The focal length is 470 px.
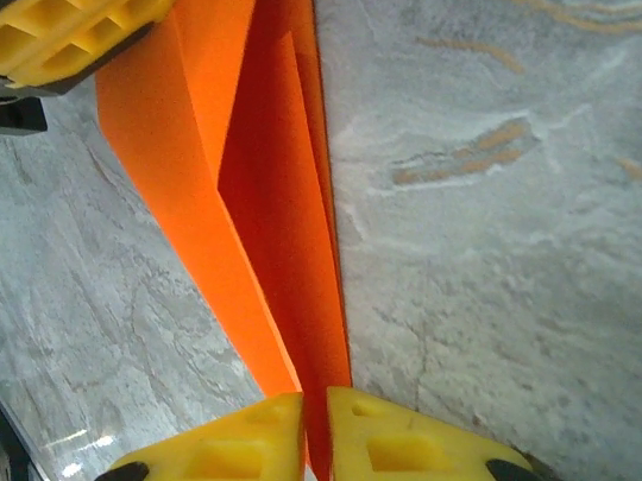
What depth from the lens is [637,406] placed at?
60mm

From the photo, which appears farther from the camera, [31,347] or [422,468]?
[31,347]

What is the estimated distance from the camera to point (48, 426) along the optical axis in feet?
0.843

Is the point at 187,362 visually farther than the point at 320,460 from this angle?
Yes

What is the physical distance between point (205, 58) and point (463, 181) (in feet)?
0.223

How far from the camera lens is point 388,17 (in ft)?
0.256

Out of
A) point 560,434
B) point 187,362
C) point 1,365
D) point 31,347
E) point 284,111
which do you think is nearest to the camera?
point 560,434

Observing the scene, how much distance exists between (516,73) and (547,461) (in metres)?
0.057

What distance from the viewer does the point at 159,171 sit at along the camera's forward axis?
0.132m

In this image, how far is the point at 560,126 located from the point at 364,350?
0.171 ft

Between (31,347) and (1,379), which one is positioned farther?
(1,379)

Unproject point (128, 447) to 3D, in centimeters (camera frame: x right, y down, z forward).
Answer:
(-7.5, 8.1, 17.9)

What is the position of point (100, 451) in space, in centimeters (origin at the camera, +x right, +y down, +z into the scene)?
(-9.7, 9.3, 20.2)

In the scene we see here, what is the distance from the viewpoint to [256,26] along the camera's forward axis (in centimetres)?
9.4

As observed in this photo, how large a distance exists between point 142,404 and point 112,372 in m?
0.025

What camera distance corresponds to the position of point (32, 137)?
0.699ft

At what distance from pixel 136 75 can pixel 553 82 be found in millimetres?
114

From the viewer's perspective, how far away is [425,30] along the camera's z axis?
0.074 meters

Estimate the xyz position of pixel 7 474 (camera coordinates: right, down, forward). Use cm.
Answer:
(-21.2, 15.9, 30.9)

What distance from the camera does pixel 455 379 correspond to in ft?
0.255

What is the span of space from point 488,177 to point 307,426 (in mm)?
62

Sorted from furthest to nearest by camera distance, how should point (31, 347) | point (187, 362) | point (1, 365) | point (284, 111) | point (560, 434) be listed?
point (1, 365) → point (31, 347) → point (187, 362) → point (284, 111) → point (560, 434)

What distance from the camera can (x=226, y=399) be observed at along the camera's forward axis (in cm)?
12.7
